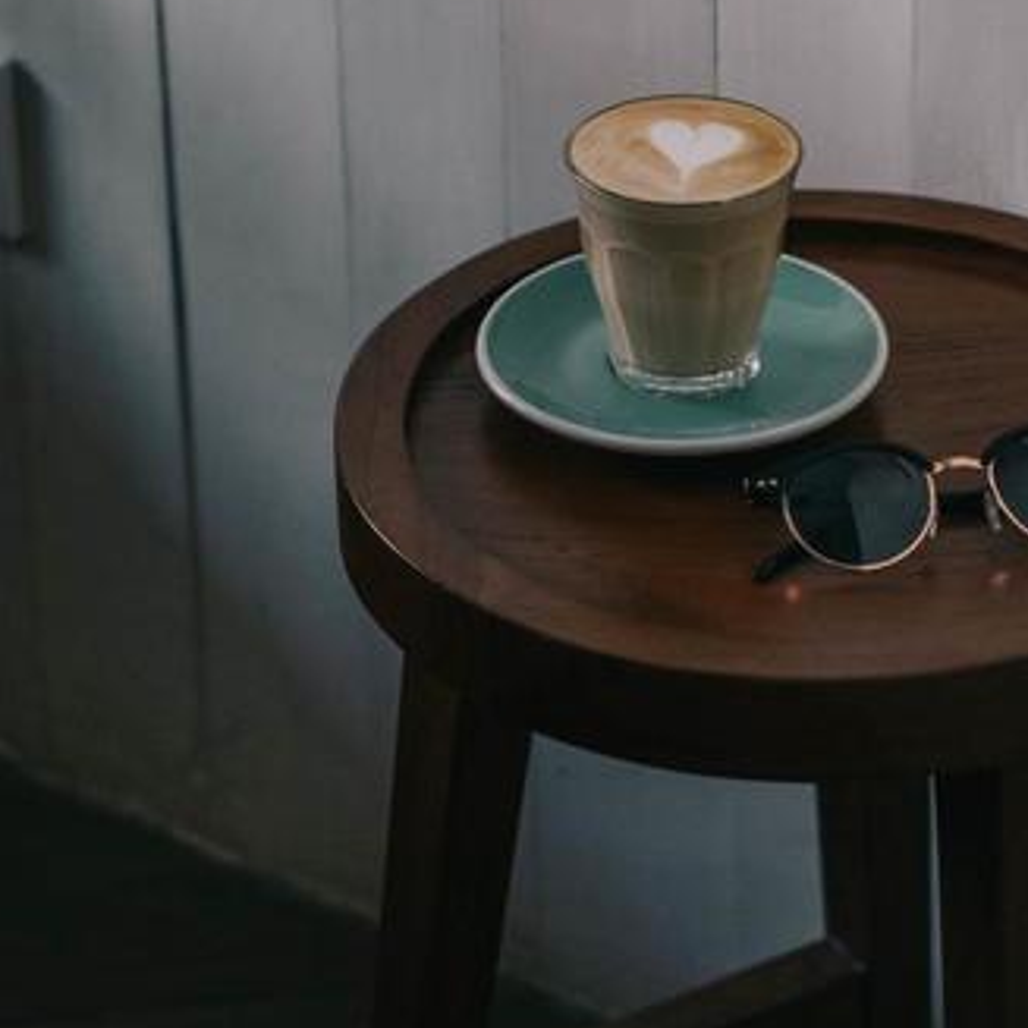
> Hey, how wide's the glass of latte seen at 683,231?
approximately 0.07m
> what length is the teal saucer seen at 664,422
approximately 0.14m
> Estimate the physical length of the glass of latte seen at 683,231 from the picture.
approximately 0.10m
